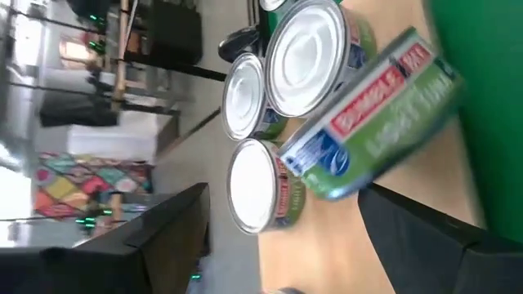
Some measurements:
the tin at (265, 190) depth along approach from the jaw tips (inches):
3.5
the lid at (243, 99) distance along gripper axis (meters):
0.153
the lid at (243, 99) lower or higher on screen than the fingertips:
higher
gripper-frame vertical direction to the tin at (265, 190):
down
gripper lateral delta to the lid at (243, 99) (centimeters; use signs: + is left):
2.9
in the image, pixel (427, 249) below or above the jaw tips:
below
